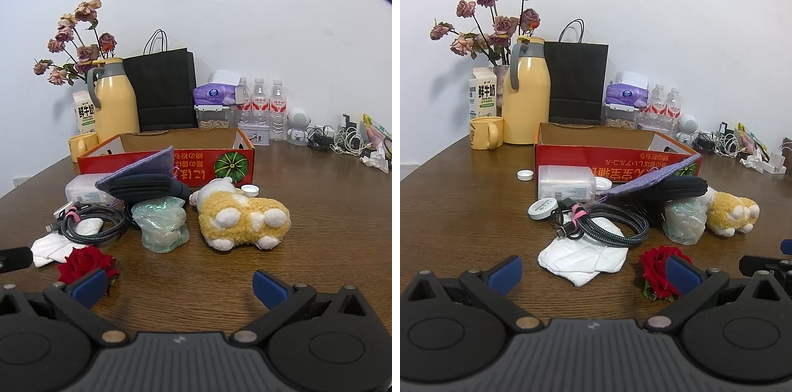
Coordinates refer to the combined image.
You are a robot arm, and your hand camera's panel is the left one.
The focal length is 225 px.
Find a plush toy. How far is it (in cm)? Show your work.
Position in the image: (243, 217)
Opposite edges: (222, 251), (248, 196)
Apparent size = √((248 - 222)² + (251 - 196)²) = 61 px
True size ≈ 6.4 cm
Depth = focal length × true size / apparent size = 225 × 6.4 / 61 = 23.6 cm
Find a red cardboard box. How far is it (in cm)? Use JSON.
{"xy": [195, 166], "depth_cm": 37.4}
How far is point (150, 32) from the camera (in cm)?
62.7
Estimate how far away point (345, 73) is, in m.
0.525
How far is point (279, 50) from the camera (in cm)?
56.3
